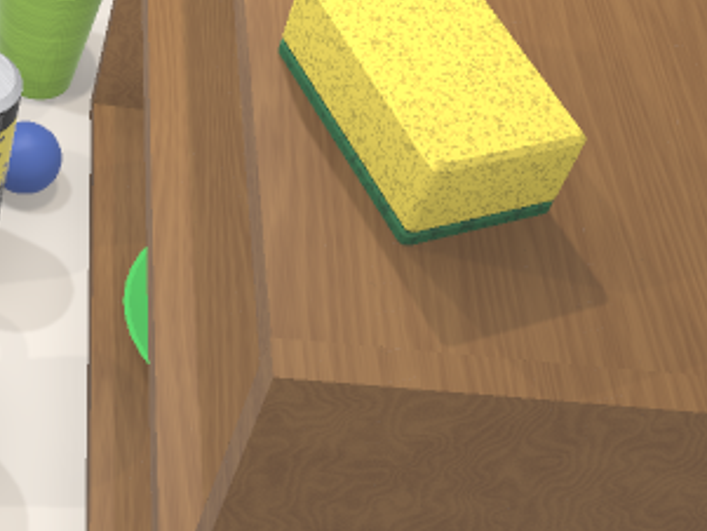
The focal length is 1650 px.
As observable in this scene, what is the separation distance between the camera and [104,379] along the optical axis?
0.90 metres

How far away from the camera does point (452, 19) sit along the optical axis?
1.803 ft

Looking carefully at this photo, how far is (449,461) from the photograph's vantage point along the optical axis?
20.66 inches

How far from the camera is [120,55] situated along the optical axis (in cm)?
99.6

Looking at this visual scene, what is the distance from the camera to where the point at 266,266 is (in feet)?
1.67

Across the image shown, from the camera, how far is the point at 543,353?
1.693ft
